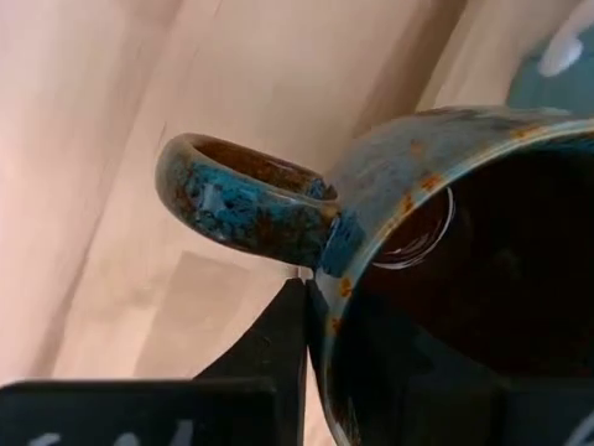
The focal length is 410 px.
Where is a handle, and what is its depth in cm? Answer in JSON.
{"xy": [255, 202], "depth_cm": 8.3}
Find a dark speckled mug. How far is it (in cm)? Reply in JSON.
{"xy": [546, 295], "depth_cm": 13.9}
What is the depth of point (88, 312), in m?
0.23
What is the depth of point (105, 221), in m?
0.21
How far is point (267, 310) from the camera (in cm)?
8.6
